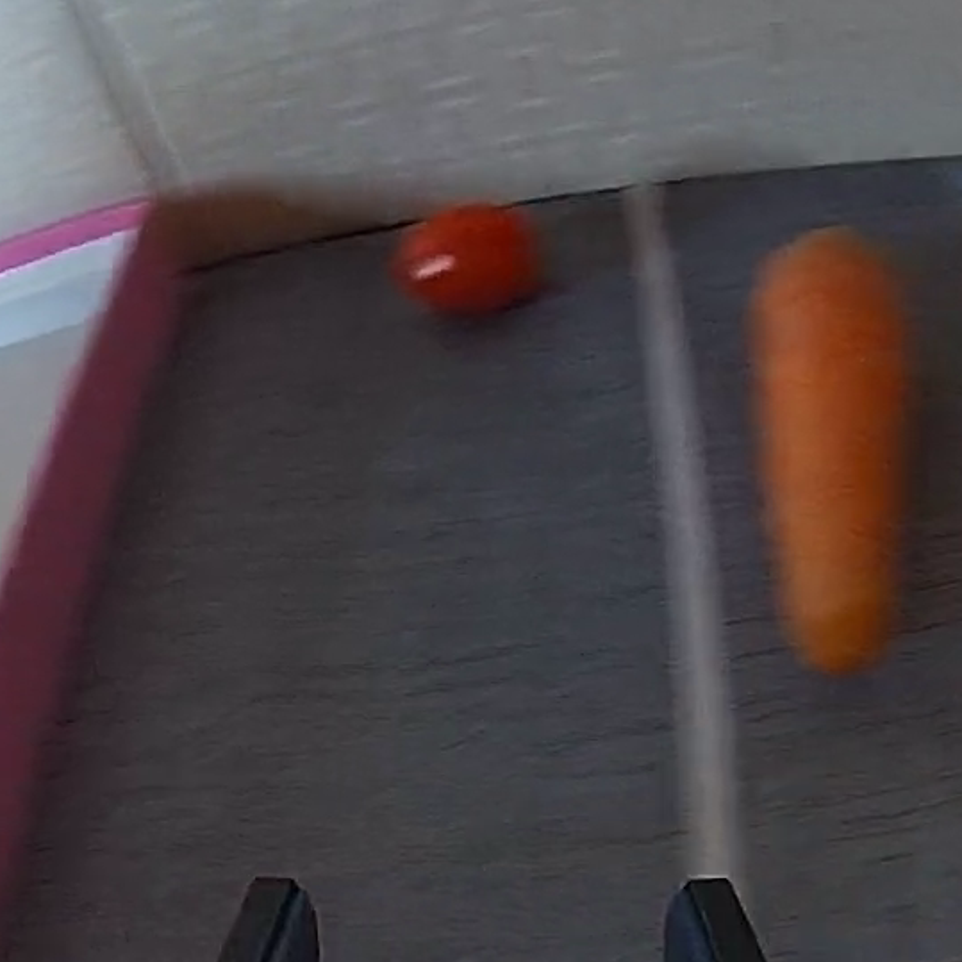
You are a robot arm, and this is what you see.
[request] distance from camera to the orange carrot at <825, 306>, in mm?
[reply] Depth: 187 millimeters.
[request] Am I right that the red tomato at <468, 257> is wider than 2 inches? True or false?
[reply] false
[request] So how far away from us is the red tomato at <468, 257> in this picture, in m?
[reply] About 0.23 meters.
